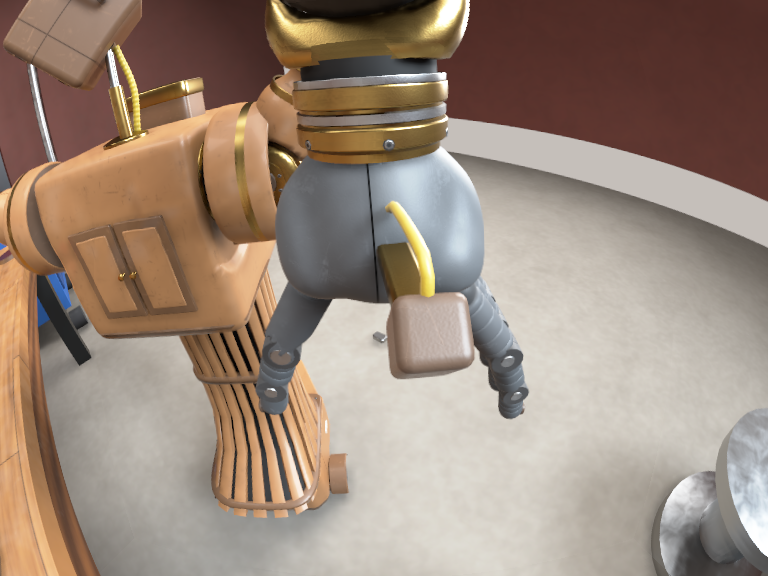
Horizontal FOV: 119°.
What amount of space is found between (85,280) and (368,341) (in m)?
1.400

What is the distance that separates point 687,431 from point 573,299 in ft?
3.305

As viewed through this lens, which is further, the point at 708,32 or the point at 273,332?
the point at 708,32

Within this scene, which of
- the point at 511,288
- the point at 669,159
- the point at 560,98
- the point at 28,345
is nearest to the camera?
the point at 28,345

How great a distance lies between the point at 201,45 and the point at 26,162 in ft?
9.875

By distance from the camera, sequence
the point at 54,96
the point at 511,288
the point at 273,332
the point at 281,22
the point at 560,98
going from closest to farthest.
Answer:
1. the point at 281,22
2. the point at 273,332
3. the point at 511,288
4. the point at 54,96
5. the point at 560,98

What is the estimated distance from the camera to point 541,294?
78.93 inches

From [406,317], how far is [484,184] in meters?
3.761

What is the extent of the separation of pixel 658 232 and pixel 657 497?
2.530 m

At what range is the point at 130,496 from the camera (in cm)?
105.8

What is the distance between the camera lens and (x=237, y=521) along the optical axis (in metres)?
1.035

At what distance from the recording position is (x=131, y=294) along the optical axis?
49.1 cm

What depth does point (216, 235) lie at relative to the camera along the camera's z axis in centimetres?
48.6

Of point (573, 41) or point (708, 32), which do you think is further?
point (573, 41)

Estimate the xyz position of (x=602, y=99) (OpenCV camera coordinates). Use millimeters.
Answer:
(3696, -3188, 4930)

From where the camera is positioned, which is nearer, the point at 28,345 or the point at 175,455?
the point at 28,345

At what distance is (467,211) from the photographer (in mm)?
142

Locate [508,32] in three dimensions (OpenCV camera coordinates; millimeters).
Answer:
(2263, -4644, 5342)

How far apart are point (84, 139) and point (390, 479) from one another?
17.449 ft

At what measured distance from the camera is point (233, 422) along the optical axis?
36.26 inches

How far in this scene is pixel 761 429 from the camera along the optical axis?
0.636 metres

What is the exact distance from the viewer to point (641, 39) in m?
3.918

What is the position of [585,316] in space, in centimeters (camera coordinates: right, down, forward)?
(110.4, 15.6, 181.7)
